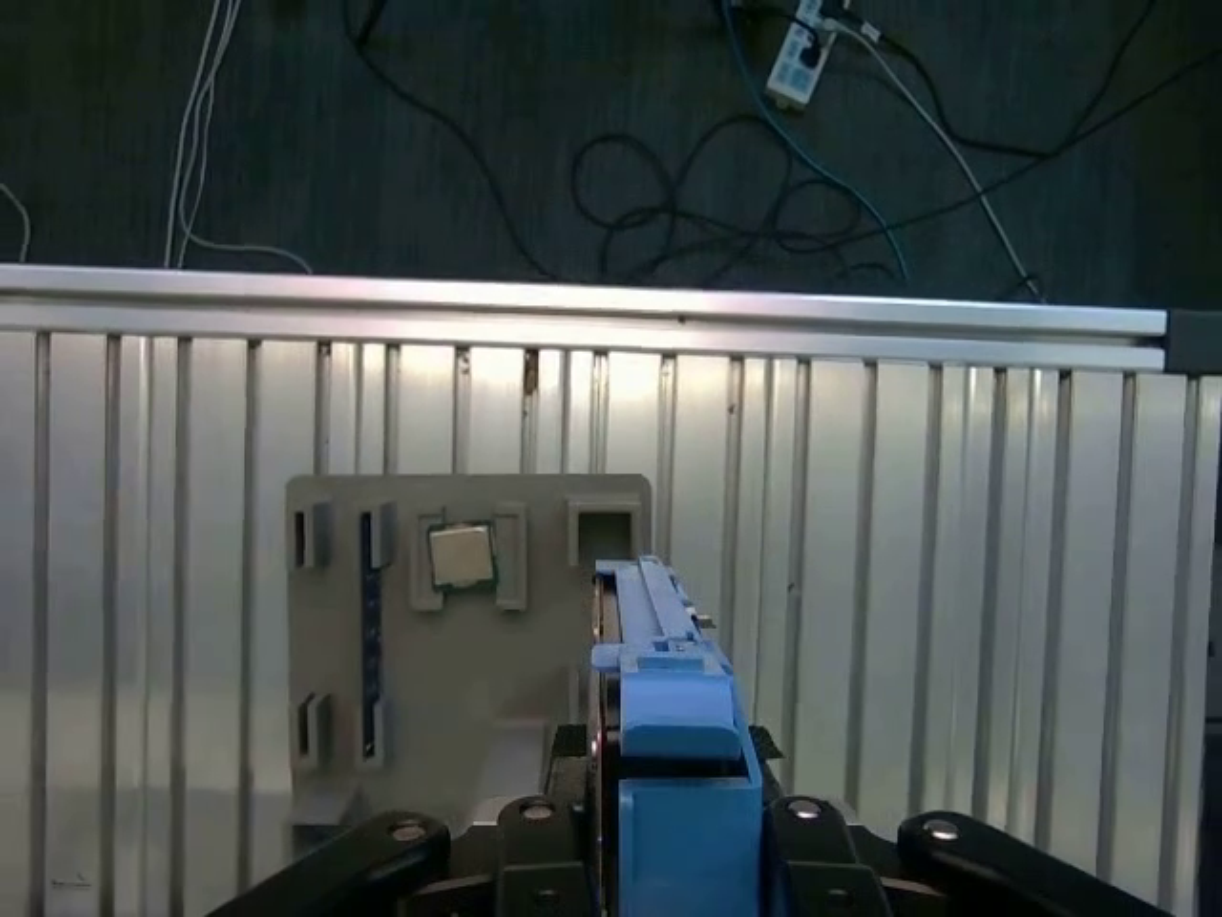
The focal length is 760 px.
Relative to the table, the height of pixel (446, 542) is 2 centimetres.
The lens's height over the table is 44 centimetres.
